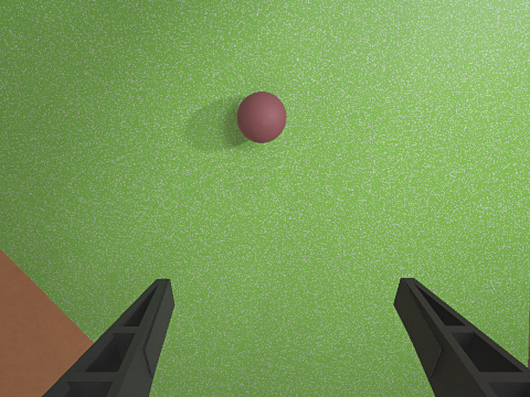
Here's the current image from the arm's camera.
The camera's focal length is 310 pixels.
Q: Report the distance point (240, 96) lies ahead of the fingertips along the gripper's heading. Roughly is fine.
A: approximately 30 centimeters
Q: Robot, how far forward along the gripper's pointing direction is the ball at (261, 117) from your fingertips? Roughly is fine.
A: approximately 24 centimeters
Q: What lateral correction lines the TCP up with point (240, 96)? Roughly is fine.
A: 3 centimeters to the left
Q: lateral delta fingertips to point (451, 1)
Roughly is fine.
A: 19 centimeters to the right
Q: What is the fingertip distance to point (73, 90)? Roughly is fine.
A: approximately 37 centimeters
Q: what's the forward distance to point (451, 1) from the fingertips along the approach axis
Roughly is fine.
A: approximately 30 centimeters
